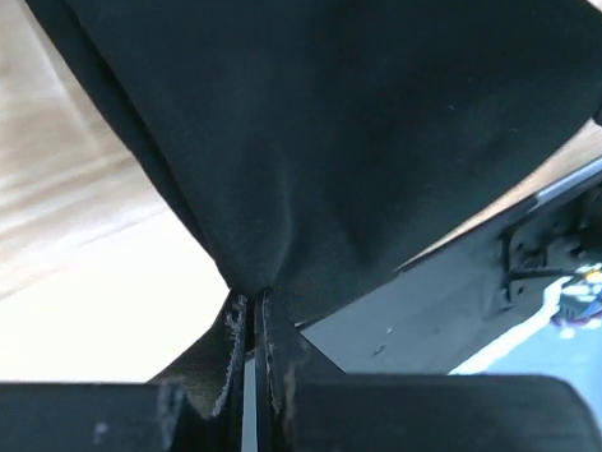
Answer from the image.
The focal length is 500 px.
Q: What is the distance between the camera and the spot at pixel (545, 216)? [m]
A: around 0.388 meters
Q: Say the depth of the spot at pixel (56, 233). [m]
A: around 0.208 meters
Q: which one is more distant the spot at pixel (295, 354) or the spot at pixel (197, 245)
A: the spot at pixel (197, 245)
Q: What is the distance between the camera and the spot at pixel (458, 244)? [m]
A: around 0.355 meters
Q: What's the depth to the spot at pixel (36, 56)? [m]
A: around 0.185 meters
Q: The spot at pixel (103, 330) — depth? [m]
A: around 0.232 meters
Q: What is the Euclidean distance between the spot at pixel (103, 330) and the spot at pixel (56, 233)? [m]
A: around 0.054 meters
